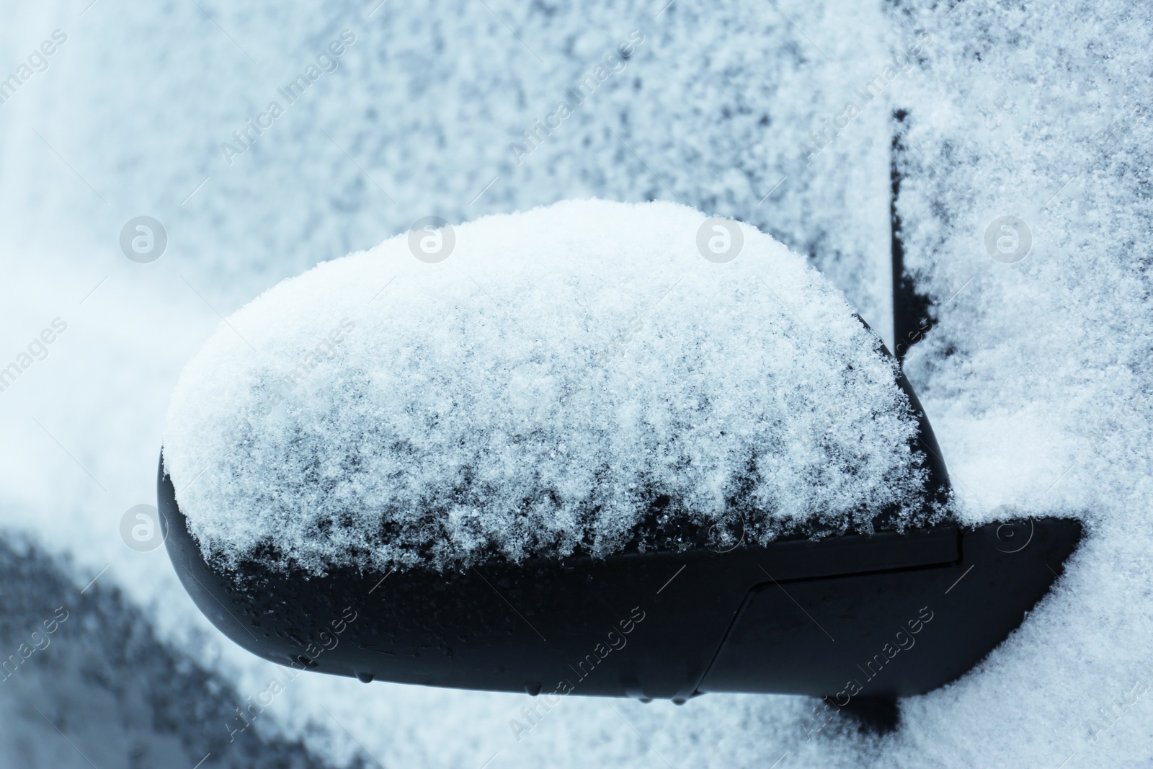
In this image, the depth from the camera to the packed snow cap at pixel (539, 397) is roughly 255mm.
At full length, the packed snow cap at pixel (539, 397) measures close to 200mm.
